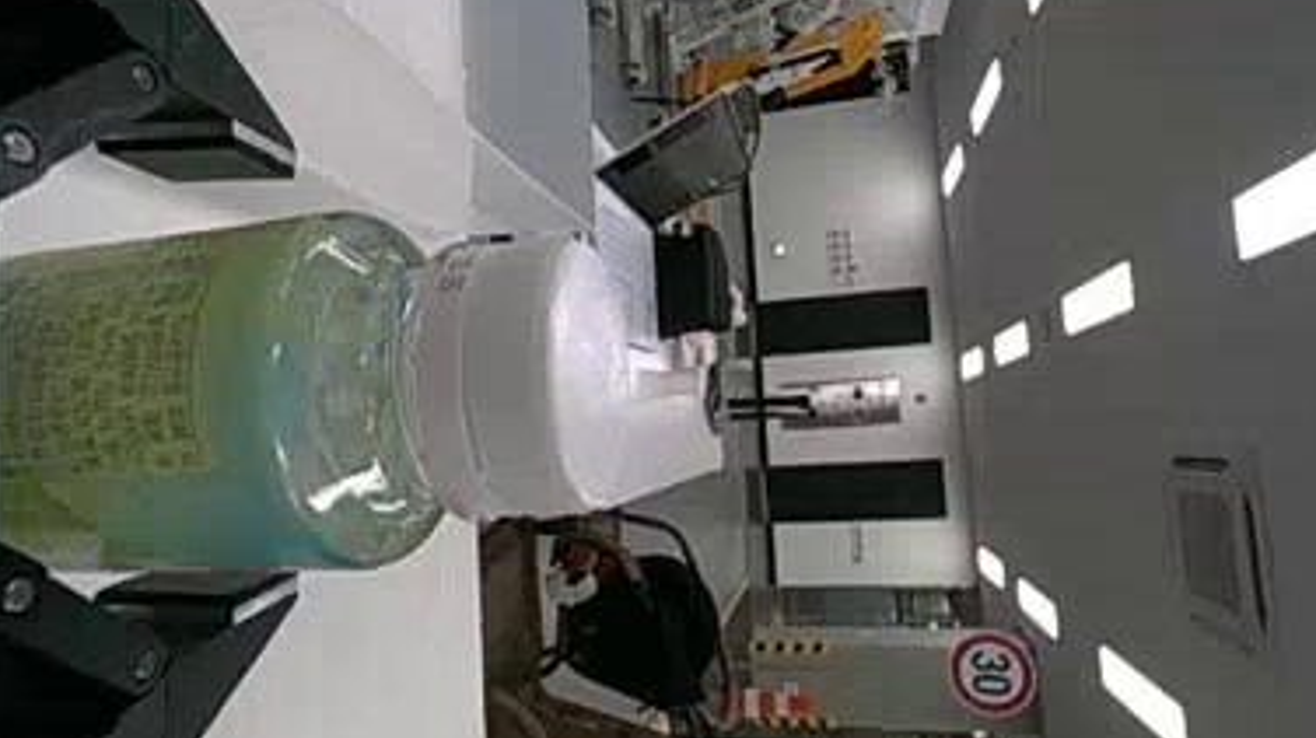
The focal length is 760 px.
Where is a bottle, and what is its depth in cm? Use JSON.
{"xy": [225, 386], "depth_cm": 9.3}
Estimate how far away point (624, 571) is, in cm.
150.0
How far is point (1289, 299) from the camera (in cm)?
275.5
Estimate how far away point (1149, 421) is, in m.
3.85
